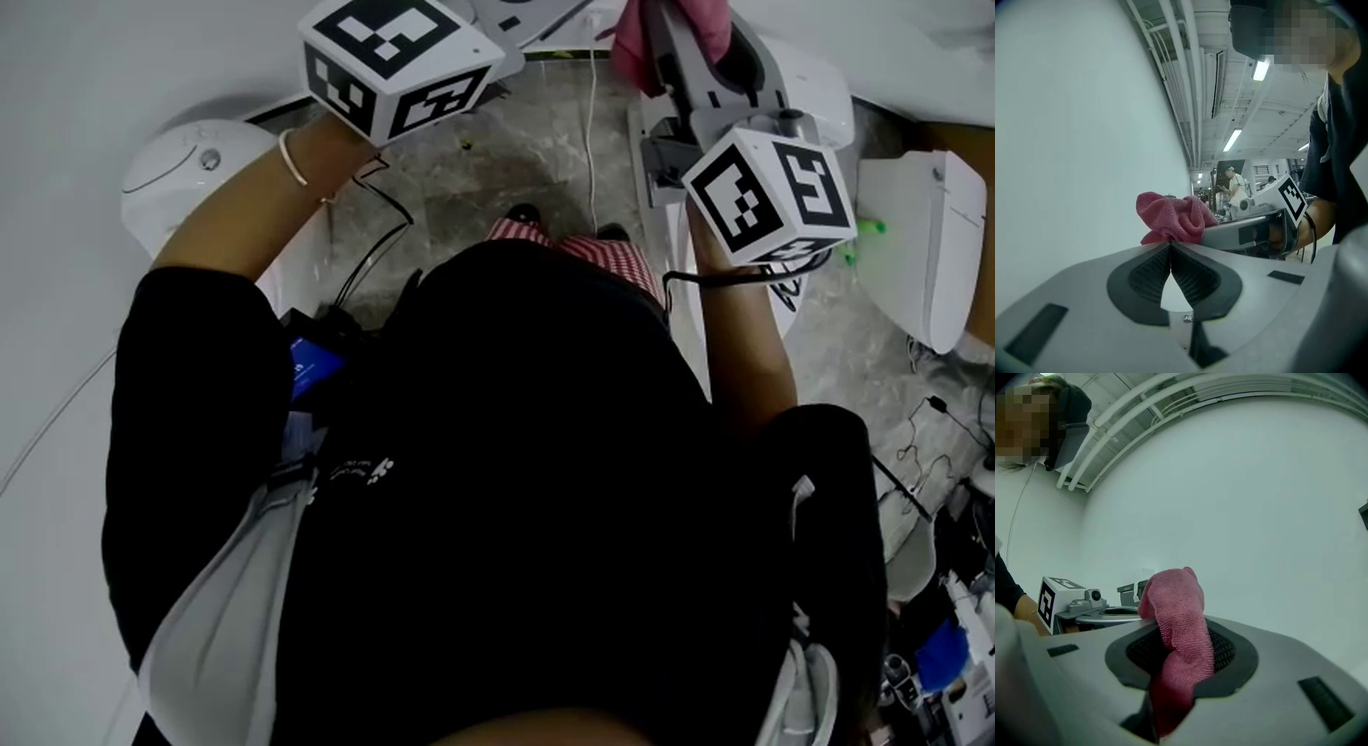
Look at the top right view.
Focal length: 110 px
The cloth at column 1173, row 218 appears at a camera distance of 10.2 centimetres.
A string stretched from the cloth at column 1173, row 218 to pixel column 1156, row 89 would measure 135.8 centimetres.
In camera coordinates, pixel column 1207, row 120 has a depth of 235.7 centimetres.
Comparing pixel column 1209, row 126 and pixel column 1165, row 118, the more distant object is pixel column 1209, row 126.
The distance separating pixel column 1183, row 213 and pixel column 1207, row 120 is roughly 280.6 centimetres.
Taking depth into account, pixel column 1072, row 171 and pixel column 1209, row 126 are 298.1 centimetres apart.
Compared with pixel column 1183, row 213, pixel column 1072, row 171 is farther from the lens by 7.9 centimetres.
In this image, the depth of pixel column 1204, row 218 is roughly 12.1 centimetres.
